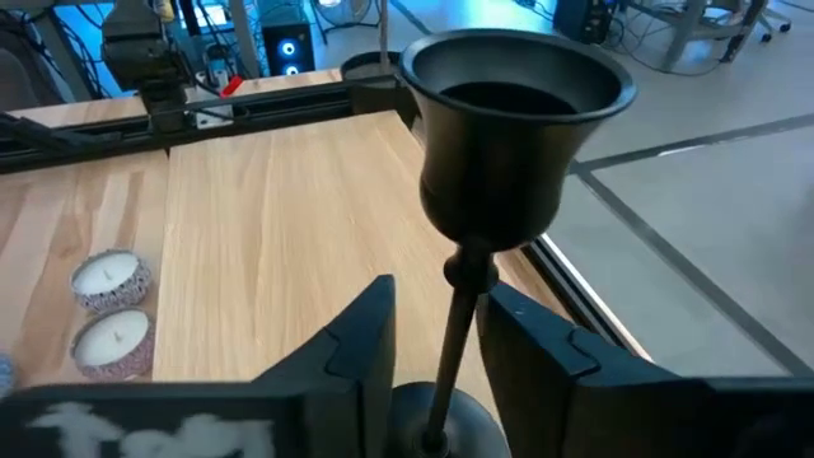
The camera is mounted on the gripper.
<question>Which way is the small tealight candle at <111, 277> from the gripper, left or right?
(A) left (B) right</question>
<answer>(A) left</answer>
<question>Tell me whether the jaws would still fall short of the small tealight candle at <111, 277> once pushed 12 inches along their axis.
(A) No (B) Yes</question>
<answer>(A) No</answer>
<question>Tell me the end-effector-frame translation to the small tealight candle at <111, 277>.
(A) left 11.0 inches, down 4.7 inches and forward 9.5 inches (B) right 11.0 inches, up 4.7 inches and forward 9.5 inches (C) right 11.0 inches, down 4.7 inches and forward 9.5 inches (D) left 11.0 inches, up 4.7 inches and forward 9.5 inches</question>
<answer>(A) left 11.0 inches, down 4.7 inches and forward 9.5 inches</answer>
